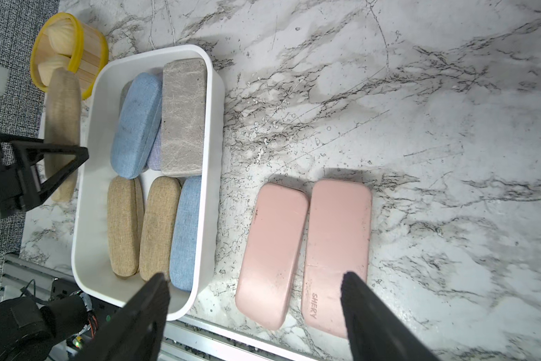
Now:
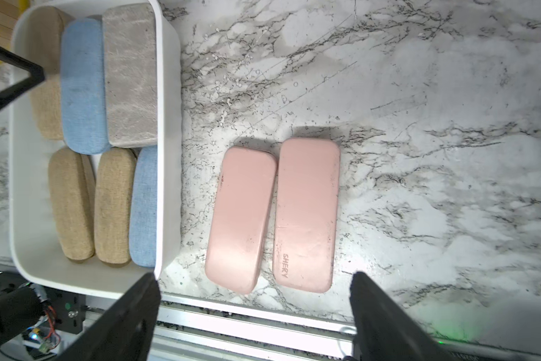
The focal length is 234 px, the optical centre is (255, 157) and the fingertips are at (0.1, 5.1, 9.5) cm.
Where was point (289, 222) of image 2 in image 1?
[319, 261]
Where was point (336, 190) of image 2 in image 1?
[368, 234]
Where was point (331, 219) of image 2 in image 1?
[362, 263]
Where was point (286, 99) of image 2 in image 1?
[319, 141]
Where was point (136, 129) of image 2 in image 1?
[185, 161]
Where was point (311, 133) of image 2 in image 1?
[342, 175]
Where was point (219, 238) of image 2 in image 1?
[250, 270]
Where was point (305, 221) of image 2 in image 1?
[335, 262]
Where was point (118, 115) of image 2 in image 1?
[171, 149]
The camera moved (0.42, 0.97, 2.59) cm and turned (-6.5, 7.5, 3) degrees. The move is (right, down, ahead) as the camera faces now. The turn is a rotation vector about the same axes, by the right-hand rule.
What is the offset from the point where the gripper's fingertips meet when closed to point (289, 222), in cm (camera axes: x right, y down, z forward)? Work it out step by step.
Same point in image 1: (319, 261)
Lens distortion: small
With the camera's turn undone = (319, 261) rotated by (6.5, -7.5, -3) degrees = (289, 226)
Disparity in y = 226 - 222 = 4 px, too small to triangulate
Depth by eye ≈ 27.3 cm
Right of the camera ≈ 4.0 cm
Down from the camera ≈ 7.1 cm
From the fingertips = (right, down, depth) - fingertips = (4.0, 7.1, 27.3) - (0.1, 5.1, 9.5) = (3.9, 2.0, 17.8) cm
Between the fingers? no
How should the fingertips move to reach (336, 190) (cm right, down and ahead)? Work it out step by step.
Same point in image 1: (368, 234)
Lens distortion: small
With the camera's turn undone = (368, 234) rotated by (6.5, -7.5, -3) degrees = (333, 198)
Disparity in y = 198 - 190 = 8 px, too small to triangulate
Depth by eye ≈ 26.2 cm
Right of the camera ≈ 9.1 cm
Down from the camera ≈ 3.4 cm
From the fingertips = (right, down, depth) - fingertips = (9.1, 3.4, 26.2) - (0.1, 5.1, 9.5) = (9.0, -1.7, 16.7) cm
Between the fingers? no
